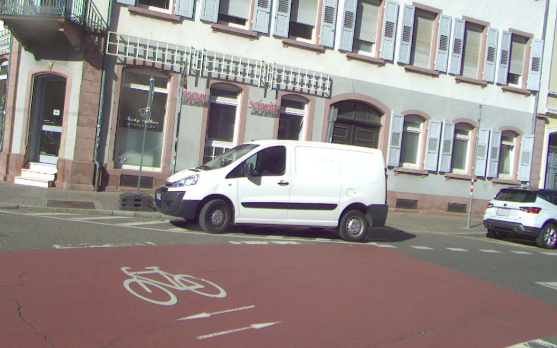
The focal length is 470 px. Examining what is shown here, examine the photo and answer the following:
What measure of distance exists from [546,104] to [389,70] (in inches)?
300

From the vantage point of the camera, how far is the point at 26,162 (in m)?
12.6

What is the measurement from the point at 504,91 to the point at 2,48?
1783 cm

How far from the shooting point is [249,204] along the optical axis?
8894mm

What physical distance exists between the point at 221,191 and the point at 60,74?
6770mm

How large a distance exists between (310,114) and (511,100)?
28.9 ft

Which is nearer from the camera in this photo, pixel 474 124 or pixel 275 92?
pixel 275 92

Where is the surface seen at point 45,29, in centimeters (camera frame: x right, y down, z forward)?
(-625, -374, 1200)

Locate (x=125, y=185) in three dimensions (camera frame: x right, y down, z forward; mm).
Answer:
(-4364, 320, 13052)

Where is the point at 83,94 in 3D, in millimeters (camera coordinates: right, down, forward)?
(-5264, -2074, 12213)

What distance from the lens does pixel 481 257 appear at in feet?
33.9

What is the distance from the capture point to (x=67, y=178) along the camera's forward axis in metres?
12.3

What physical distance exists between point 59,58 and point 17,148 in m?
2.72

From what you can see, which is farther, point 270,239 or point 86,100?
point 86,100

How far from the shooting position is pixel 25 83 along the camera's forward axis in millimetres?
12461

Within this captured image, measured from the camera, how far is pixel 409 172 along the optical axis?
17130 mm

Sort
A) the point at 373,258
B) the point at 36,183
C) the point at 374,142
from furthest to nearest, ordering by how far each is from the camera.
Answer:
the point at 374,142 > the point at 36,183 > the point at 373,258

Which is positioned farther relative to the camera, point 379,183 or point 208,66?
point 208,66

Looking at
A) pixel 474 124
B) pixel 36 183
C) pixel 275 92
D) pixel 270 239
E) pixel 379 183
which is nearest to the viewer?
pixel 270 239

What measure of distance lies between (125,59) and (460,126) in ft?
40.9

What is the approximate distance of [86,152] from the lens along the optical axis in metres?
12.4

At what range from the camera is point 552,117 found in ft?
65.8

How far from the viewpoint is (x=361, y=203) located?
989 centimetres
